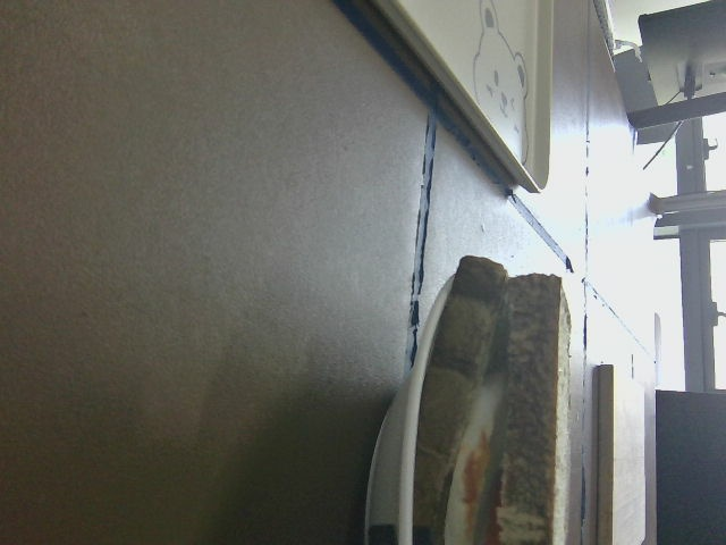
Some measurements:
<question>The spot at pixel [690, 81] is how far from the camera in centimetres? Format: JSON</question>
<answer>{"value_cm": 111.1}</answer>
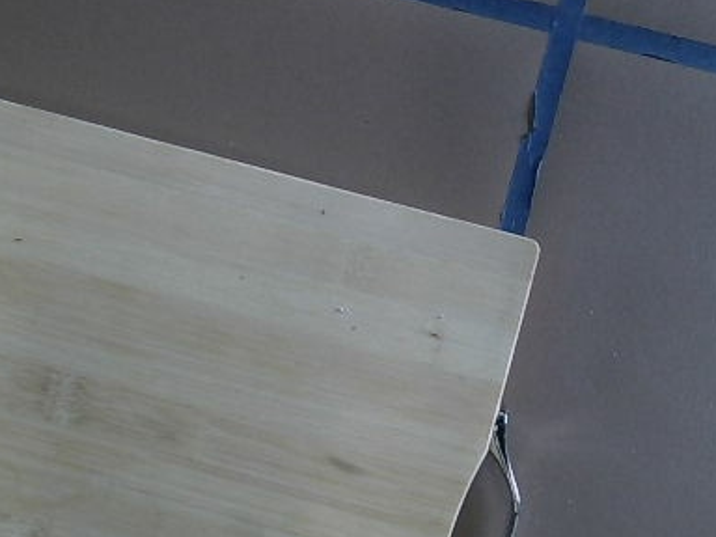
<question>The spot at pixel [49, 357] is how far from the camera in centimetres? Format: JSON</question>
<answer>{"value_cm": 31.8}</answer>
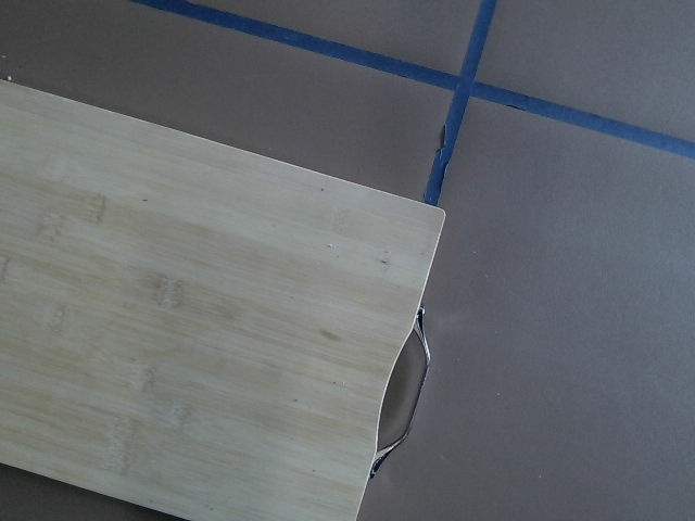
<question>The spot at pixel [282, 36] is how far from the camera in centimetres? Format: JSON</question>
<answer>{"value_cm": 33.9}</answer>
